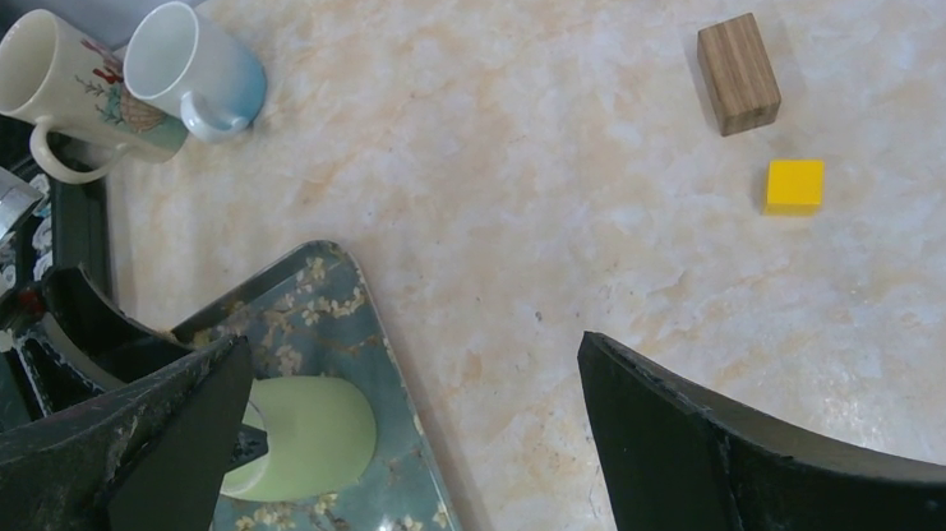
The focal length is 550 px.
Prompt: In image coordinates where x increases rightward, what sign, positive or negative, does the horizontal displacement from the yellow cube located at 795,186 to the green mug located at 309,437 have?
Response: negative

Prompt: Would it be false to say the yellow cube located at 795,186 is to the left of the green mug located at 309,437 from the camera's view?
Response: yes

